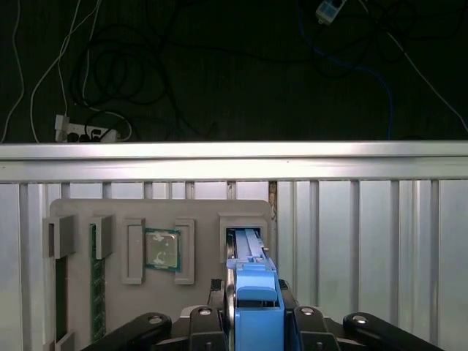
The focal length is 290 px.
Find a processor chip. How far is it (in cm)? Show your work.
Location: (161, 251)
Endpoints: (163, 229), (163, 269)
Apparent size = 269 - 229 = 40 px
True size ≈ 3.6 cm
Depth = focal length * true size / apparent size = 290 * 3.6 / 40 = 26.1 cm
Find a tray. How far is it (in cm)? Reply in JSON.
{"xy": [198, 212], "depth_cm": 26.9}
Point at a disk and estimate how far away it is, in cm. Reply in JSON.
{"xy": [248, 245], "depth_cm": 18.1}
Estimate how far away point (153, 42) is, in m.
1.10
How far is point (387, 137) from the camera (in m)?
1.12
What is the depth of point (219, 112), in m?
1.11
